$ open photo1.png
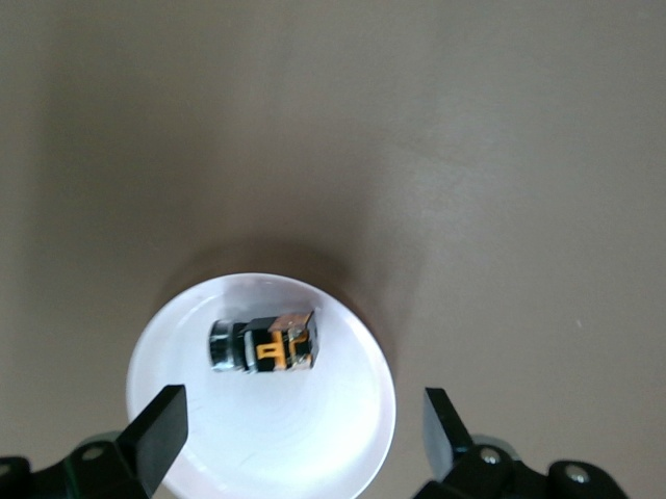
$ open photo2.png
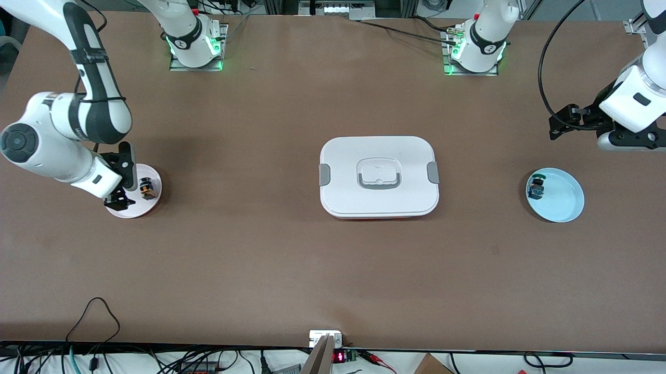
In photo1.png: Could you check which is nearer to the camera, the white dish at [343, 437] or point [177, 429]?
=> That's point [177, 429].
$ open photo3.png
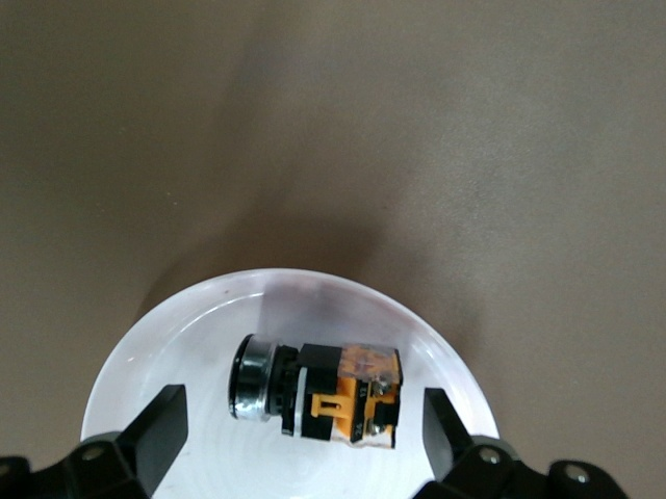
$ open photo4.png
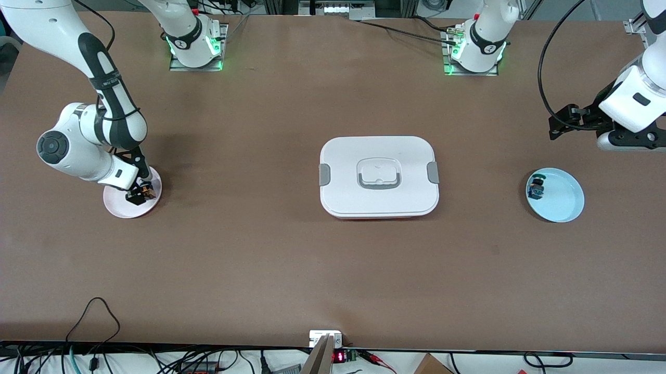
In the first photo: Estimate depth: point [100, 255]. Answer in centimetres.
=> 29.0 centimetres from the camera.
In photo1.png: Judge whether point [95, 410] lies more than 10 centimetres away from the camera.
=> yes
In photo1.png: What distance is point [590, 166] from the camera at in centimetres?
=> It's 25.5 centimetres away.
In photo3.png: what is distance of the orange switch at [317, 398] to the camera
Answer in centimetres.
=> Close to 14.9 centimetres.
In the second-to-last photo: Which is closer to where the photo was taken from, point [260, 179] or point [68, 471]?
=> Point [68, 471] is nearer.
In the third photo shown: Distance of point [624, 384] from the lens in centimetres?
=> Its depth is about 17.6 centimetres.
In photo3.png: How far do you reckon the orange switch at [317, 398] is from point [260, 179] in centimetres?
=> I get 9.6 centimetres.
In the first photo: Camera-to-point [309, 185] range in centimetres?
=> The depth is 27.1 centimetres.
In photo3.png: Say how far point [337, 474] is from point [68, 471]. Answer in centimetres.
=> They're about 12.2 centimetres apart.
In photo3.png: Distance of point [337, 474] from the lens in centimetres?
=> Its depth is about 18.8 centimetres.
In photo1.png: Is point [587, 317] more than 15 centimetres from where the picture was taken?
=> yes
